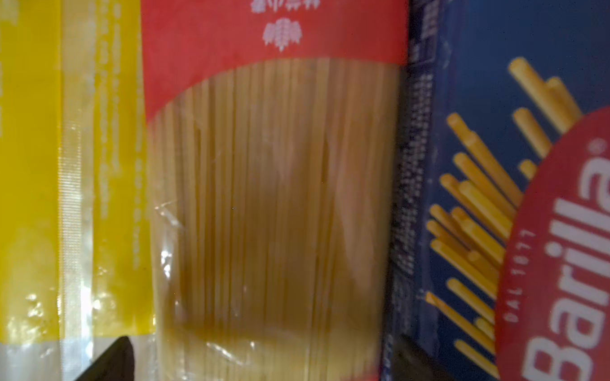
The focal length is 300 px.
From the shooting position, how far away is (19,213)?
0.091 m

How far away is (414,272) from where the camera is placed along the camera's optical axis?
0.327 ft

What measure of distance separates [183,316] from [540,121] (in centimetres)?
11.2

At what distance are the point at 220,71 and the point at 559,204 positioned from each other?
0.093 m

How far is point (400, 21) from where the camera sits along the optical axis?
8.5cm

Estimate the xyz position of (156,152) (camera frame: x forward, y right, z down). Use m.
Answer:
(0.085, -0.045, -0.011)

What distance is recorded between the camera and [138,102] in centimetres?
9.3

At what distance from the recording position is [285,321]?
9.9 centimetres

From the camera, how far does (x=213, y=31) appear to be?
0.079 m

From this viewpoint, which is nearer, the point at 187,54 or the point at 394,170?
the point at 187,54

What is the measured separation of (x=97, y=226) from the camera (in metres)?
0.097

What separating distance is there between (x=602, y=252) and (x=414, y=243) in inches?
1.63

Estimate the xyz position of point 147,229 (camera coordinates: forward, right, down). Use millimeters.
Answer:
(102, -57, 13)

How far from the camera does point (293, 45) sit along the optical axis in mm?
80

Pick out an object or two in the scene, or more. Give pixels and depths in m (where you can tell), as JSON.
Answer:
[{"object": "yellow-and-clear bag", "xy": [39, 191]}, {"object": "blue Barilla Spaghetti box", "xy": [543, 122], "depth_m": 0.084}]

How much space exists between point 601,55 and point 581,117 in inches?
0.53
